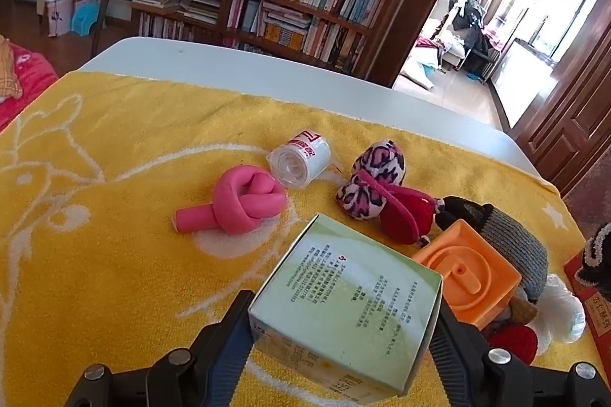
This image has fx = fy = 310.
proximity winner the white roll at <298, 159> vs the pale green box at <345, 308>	pale green box
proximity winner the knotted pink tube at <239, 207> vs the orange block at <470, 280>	orange block
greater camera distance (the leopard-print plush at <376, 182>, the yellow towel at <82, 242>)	leopard-print plush
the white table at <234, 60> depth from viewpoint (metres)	0.398
